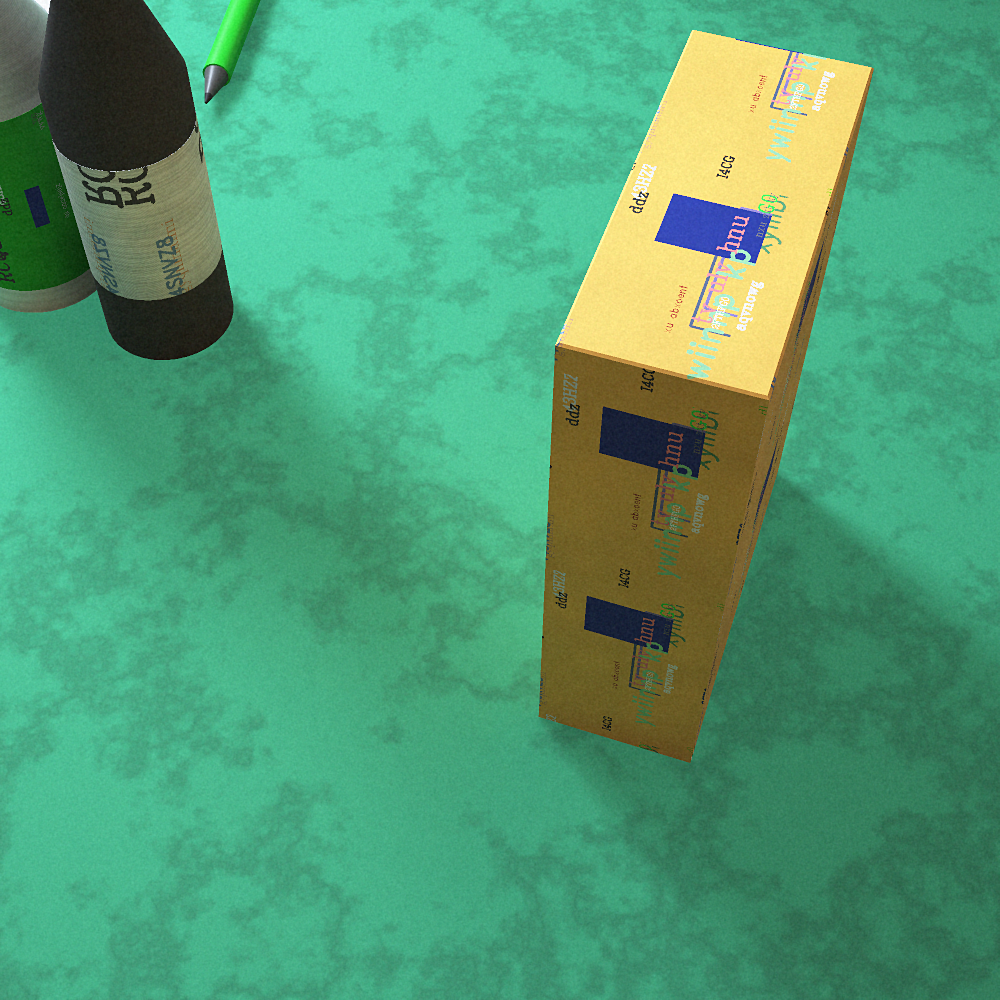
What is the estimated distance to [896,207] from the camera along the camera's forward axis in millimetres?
784

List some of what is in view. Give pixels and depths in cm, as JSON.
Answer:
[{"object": "box", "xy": [687, 383], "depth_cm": 43.0}]

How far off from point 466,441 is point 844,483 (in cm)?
16.8

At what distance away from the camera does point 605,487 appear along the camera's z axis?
1.574 ft

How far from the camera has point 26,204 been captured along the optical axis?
0.688m

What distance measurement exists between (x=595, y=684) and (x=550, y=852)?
0.065 meters

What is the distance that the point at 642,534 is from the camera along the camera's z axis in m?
0.493

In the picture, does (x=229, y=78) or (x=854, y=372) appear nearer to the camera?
(x=854, y=372)

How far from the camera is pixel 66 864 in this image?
1.884ft

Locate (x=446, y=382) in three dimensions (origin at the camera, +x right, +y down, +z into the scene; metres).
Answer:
(-0.025, -0.054, 0.715)

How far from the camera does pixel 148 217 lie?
0.652 meters

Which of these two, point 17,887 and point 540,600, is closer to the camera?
point 17,887

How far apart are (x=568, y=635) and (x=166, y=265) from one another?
0.844 feet

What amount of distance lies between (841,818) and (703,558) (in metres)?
0.153

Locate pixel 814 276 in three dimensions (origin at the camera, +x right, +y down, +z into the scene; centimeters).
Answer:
(10.1, -7.1, 49.6)

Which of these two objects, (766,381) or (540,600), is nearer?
(766,381)

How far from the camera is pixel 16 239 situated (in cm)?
70.2

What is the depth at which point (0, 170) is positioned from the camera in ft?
2.198
